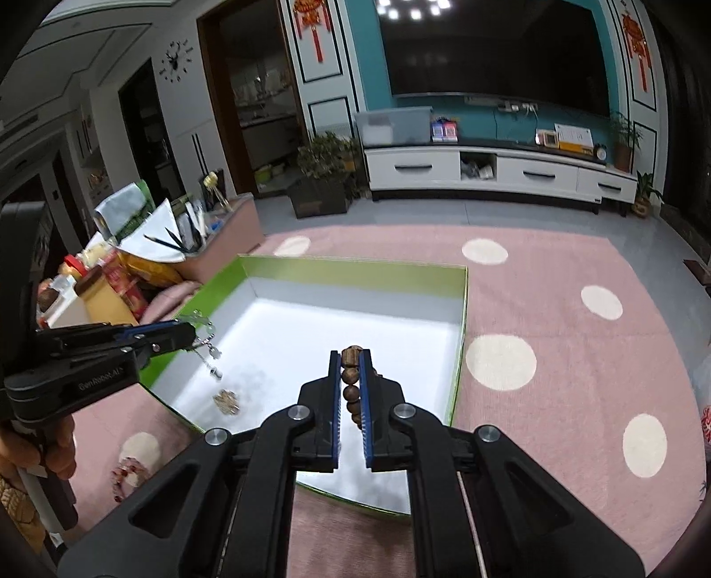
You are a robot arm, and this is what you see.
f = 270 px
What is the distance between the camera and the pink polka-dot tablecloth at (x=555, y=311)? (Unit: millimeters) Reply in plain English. From the viewpoint of this photo, the pink polka-dot tablecloth at (x=555, y=311) is 254 millimeters away.
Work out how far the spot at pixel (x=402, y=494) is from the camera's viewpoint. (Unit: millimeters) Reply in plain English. The spot at pixel (x=402, y=494) lies at roughly 150 millimeters from the camera.
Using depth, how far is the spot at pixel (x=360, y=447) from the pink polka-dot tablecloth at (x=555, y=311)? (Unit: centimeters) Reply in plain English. In the real scene, the spot at pixel (x=360, y=447) and the pink polka-dot tablecloth at (x=555, y=311) are separated by 25.9 centimeters, point to point.
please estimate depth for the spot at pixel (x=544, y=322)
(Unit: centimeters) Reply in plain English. In this image, the depth of the spot at pixel (x=544, y=322) is roughly 24.8 centimeters.
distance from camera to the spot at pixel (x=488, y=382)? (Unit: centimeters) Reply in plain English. From where the picture was taken, the spot at pixel (x=488, y=382) is about 21.3 centimeters away.
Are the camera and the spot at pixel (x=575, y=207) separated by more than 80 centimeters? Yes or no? Yes.
